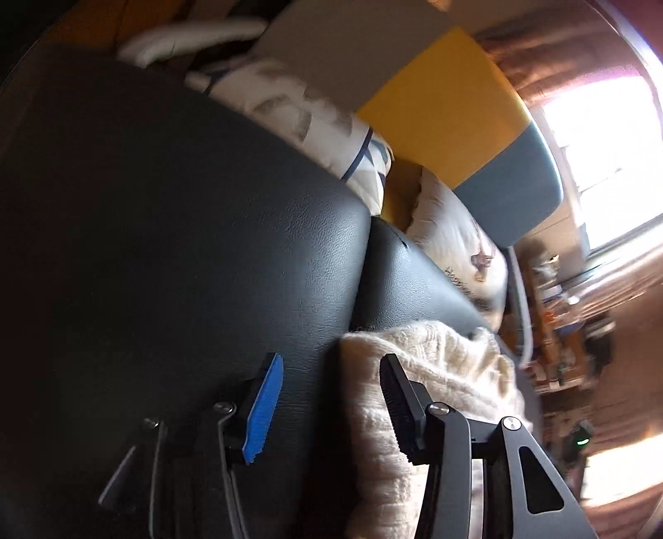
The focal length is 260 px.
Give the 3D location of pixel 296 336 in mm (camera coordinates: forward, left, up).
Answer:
(154, 22, -29)

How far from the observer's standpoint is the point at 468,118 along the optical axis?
0.53 metres

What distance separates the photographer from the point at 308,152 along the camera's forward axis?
0.42 metres

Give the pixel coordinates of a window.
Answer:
(605, 137)

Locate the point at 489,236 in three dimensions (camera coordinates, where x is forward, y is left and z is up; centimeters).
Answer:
(81.4, -59.4, 20.1)

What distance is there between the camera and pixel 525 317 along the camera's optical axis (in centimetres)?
68.2

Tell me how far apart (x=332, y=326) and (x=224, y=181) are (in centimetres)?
12.9

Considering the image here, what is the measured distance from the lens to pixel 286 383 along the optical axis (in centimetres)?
13.9

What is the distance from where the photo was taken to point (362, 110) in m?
0.58

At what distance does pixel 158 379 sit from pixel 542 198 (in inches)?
42.94

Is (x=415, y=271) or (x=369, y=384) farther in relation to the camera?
(x=415, y=271)

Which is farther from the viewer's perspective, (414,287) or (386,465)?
(414,287)

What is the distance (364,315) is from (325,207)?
9.7 centimetres

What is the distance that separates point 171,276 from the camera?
118 mm

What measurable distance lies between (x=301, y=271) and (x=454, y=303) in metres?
0.21

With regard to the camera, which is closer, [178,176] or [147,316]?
[147,316]

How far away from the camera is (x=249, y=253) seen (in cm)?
15.4

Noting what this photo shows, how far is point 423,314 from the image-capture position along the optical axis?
0.24 meters
